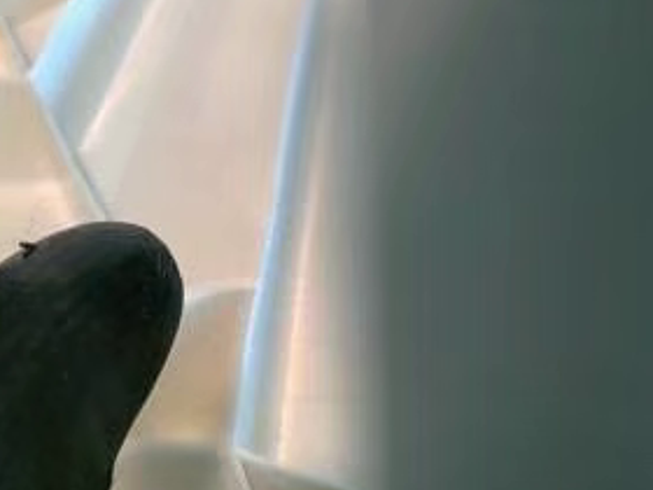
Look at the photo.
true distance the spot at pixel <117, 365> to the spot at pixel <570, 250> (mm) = 40
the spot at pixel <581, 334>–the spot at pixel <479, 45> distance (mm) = 43
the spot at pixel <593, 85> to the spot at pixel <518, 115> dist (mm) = 18
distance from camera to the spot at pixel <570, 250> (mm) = 67
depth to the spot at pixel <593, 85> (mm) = 64
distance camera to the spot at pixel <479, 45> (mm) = 100
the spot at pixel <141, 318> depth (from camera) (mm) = 85
